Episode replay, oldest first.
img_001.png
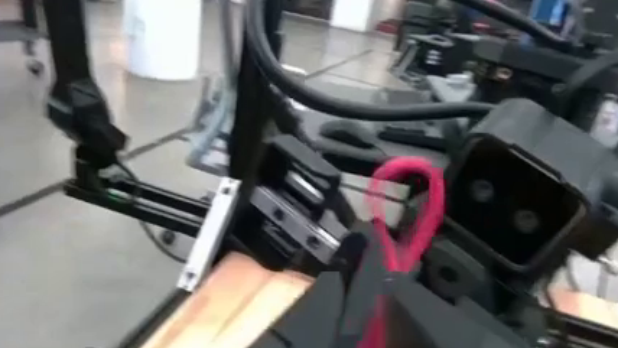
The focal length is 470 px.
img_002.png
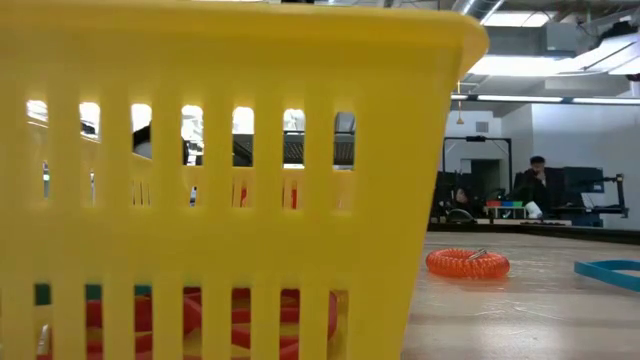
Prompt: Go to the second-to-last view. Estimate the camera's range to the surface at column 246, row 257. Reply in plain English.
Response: Roughly 25.2 in.

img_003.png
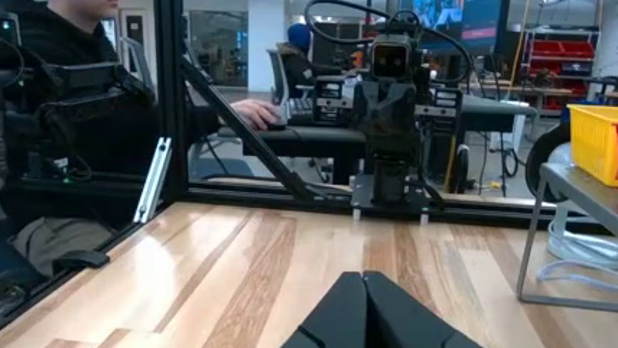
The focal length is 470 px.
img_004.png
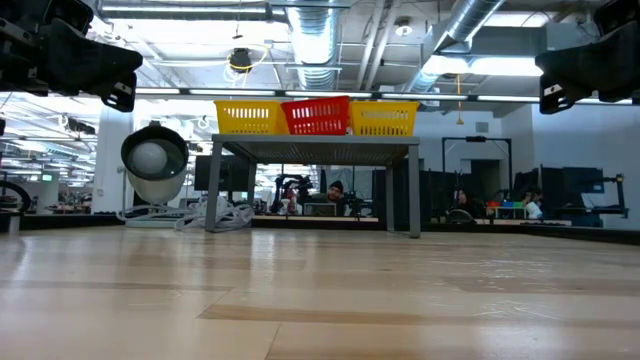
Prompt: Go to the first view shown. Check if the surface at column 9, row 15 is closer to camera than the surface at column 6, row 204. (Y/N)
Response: N

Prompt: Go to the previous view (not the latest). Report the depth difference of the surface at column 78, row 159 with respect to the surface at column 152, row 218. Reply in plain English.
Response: It's 5.0 in farther away.

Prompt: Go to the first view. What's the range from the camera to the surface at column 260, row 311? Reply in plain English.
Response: Depth: 21.4 in.

